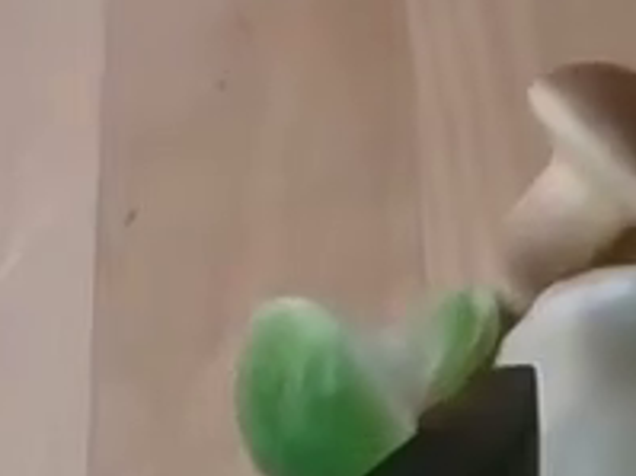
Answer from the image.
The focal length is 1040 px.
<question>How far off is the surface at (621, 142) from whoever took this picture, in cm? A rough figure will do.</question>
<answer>About 13 cm from the camera.</answer>
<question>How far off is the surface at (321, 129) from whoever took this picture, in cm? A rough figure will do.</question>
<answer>About 16 cm from the camera.</answer>
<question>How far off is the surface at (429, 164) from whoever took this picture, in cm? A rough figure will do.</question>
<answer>About 16 cm from the camera.</answer>
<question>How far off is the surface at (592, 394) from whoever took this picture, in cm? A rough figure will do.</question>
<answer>About 12 cm from the camera.</answer>
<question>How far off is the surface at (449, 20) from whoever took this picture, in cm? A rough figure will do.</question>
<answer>About 16 cm from the camera.</answer>
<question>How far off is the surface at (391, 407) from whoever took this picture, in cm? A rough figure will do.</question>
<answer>About 12 cm from the camera.</answer>
